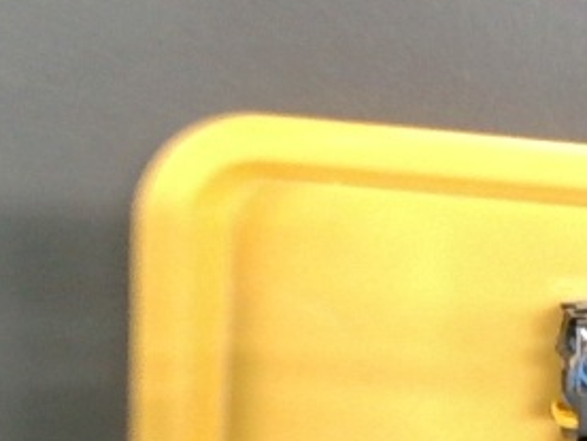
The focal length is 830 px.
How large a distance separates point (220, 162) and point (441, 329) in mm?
99

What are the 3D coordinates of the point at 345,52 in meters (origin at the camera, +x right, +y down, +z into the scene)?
(0.018, -0.056, 0.279)

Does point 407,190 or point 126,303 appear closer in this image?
point 407,190

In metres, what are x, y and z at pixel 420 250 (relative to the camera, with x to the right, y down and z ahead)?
(0.045, 0.011, 0.287)

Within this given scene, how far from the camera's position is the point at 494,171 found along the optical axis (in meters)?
0.255

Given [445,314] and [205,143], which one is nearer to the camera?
[205,143]

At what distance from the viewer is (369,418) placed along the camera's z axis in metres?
0.300

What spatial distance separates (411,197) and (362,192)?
1.7 centimetres

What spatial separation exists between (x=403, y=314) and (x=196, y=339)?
72mm

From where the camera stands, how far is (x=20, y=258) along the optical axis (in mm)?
305

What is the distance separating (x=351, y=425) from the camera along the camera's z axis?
0.301m

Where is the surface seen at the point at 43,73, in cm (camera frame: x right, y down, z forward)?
(-8.3, -4.9, 29.1)

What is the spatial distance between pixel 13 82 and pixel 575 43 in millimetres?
189

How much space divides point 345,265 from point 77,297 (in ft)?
0.319

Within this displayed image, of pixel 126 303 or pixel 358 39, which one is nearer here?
pixel 358 39

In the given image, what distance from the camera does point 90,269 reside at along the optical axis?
30.3 cm

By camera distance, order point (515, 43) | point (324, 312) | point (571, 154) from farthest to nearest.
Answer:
point (324, 312), point (515, 43), point (571, 154)

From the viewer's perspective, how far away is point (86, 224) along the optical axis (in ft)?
0.983

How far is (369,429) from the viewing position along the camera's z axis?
0.301 m

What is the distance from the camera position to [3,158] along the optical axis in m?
0.298

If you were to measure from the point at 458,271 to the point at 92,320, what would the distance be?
5.24 inches

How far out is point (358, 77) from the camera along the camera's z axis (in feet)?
0.920

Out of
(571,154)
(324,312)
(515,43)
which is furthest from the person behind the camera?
(324,312)
